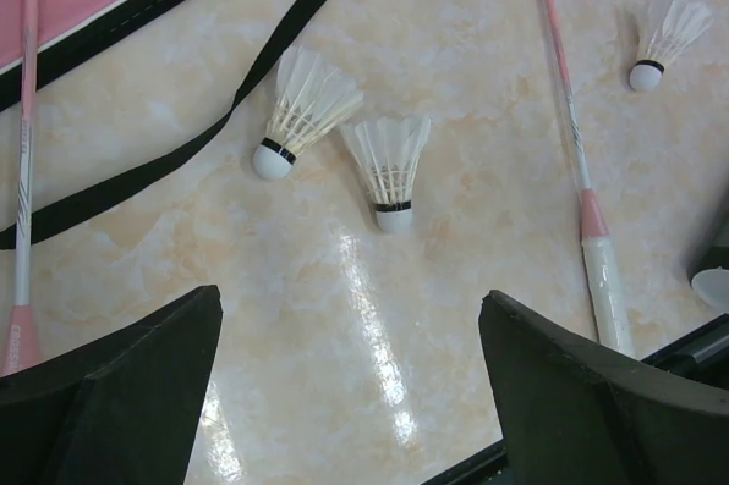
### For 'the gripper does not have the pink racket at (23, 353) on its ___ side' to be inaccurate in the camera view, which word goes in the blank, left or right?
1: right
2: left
2: left

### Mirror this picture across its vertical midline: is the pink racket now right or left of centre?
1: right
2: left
1: right

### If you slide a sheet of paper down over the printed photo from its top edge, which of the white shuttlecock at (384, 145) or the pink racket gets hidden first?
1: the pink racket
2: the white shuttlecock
2: the white shuttlecock

